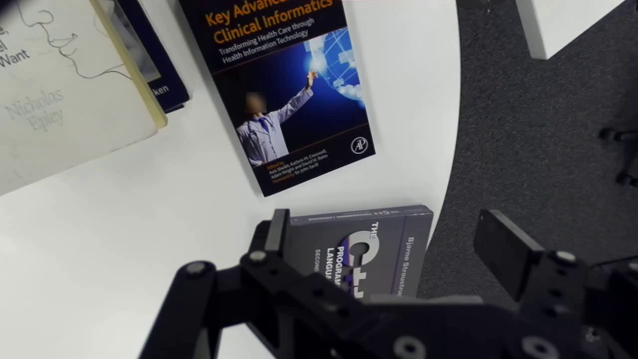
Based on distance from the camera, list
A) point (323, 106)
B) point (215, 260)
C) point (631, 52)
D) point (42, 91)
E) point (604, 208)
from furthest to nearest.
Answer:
point (604, 208) → point (631, 52) → point (215, 260) → point (323, 106) → point (42, 91)

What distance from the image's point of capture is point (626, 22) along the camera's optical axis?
1397mm

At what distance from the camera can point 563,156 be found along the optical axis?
1591mm

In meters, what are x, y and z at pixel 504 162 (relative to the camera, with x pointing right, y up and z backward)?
(0.842, 0.072, -1.507)

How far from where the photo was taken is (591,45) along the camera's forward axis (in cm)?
139.2

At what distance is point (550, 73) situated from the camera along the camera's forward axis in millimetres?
1386

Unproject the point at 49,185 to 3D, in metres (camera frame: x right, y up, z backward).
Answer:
(-0.275, -0.006, -0.354)

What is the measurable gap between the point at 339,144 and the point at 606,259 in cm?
240.9

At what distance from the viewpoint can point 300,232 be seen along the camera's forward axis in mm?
440

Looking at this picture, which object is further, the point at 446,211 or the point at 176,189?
the point at 446,211

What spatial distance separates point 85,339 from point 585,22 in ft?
2.480

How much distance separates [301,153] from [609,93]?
5.783ft

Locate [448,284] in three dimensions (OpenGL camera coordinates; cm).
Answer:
(67.9, -53.3, -172.2)

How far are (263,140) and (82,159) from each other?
6.85 inches

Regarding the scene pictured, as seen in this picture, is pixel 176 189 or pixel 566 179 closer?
pixel 176 189

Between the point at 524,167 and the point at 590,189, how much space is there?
503mm

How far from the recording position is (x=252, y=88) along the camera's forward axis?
36.2 centimetres

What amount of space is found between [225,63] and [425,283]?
5.257 feet

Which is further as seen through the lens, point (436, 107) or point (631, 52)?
point (631, 52)

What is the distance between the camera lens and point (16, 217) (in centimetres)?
35.8

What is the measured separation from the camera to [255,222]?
0.442m

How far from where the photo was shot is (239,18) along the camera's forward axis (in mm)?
333

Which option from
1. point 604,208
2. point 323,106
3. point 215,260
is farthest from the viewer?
point 604,208
